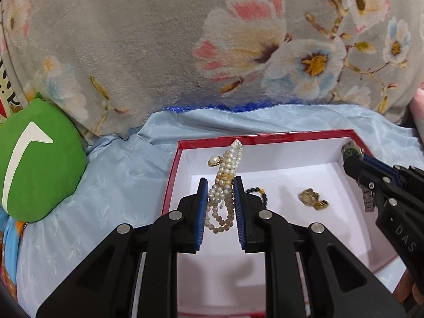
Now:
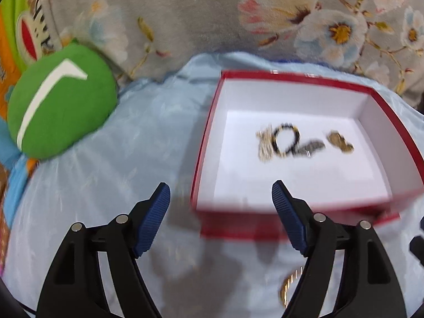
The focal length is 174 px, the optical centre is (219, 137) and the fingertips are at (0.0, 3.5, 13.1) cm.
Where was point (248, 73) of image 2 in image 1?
[206, 140]
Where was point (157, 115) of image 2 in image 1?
[123, 185]
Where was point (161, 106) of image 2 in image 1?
[127, 173]
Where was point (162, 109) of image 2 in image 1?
[127, 177]
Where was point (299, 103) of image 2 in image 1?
[266, 161]
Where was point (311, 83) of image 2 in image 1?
[278, 141]
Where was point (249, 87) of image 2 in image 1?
[209, 154]
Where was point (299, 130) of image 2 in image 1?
[266, 192]
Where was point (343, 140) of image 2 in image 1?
[316, 197]
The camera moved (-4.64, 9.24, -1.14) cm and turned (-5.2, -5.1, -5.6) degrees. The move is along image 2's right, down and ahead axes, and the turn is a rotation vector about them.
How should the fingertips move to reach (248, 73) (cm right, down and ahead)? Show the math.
Match in image 1: (206, 140)
Lens distortion: too large to triangulate
Estimated depth ≈ 28.8 cm
Right of the camera ≈ 5.0 cm
Down from the camera ≈ -11.3 cm
Offset = (right, down, depth) - fingertips = (5.0, -11.3, 28.8) - (0.0, 3.5, 13.1) = (5.0, -14.8, 15.7) cm
Between the fingers? no
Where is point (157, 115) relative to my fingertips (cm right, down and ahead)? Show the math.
Match in image 1: (123, 185)
Lens distortion: too large to triangulate
Estimated depth ≈ 33.1 cm
Right of the camera ≈ -12.6 cm
Down from the camera ≈ -4.3 cm
Offset = (right, down, depth) - fingertips = (-12.6, -4.3, 33.1) - (0.0, 3.5, 13.1) = (-12.6, -7.8, 20.0) cm
Between the fingers? no
